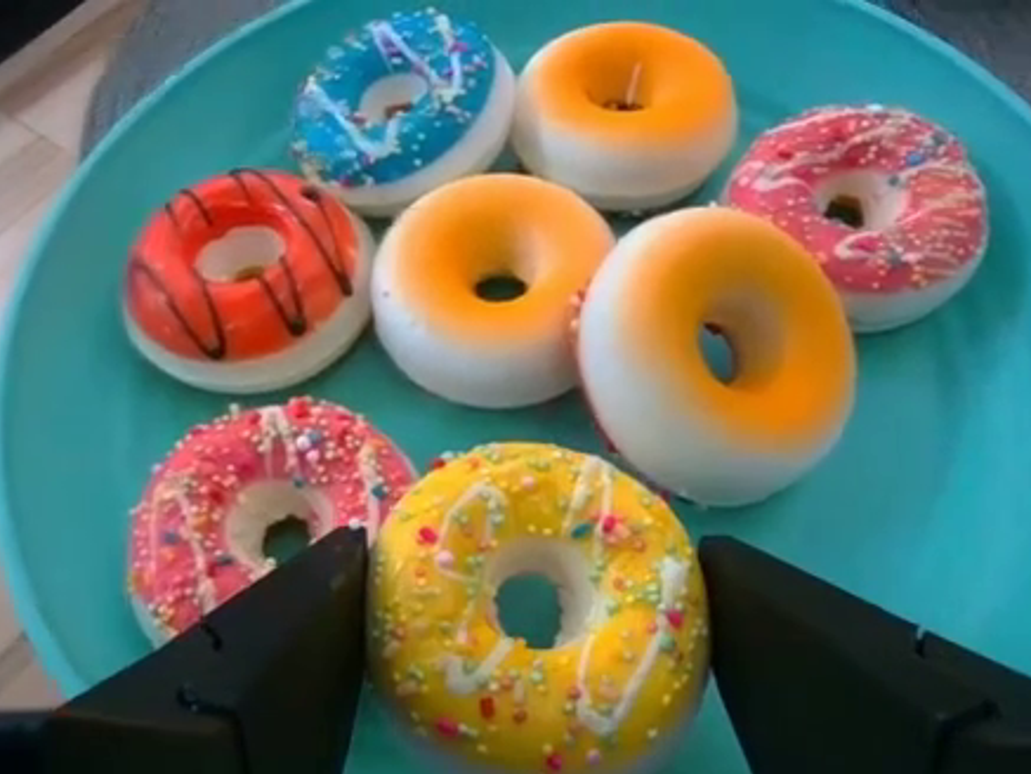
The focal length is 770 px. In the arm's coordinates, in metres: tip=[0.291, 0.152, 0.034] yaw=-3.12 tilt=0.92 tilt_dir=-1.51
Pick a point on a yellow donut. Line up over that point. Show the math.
Yellow donut: pixel (418, 619)
Spot straight below the gripper: (545, 564)
Gap right in the image ≈ -0.015 m
Gap up in the image ≈ -0.013 m
Image right, in the arm's axes = (cos(yaw), sin(yaw)) = (cos(-3.12), sin(-3.12)) = (-1.000, -0.022)
Image up, in the arm's axes = (-sin(yaw), cos(yaw)) = (0.022, -1.000)
Move = gap right × image right + gap up × image up = -0.015 × (-1.000, -0.022) + (-0.013) × (0.022, -1.000) = (0.015, 0.013) m
Goal = tip + move = (0.291, 0.152) + (0.015, 0.013) = (0.306, 0.165) m
Distance to move = √(0.015² + 0.013²) = 0.01985 m
Lined up to begin with (within 0.02 m)? 0.01985 < 0.02, so yes
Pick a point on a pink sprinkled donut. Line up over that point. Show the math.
Pink sprinkled donut: pixel (255, 510)
Spot straight below the gripper: (545, 564)
Gap right in the image ≈ -0.046 m
Gap up in the image ≈ 0.012 m
Image right, in the arm's axes = (cos(yaw), sin(yaw)) = (cos(-3.12), sin(-3.12)) = (-1.000, -0.022)
Image up, in the arm's axes = (-sin(yaw), cos(yaw)) = (0.022, -1.000)
Move = gap right × image right + gap up × image up = -0.046 × (-1.000, -0.022) + 0.012 × (0.022, -1.000) = (0.046, -0.011) m
Goal = tip + move = (0.291, 0.152) + (0.046, -0.011) = (0.337, 0.141) m
Distance to move = √(0.046² + (-0.011)²) = 0.047 m
Lined up to begin with (within 0.02 m)? 0.047 ≥ 0.02, so no
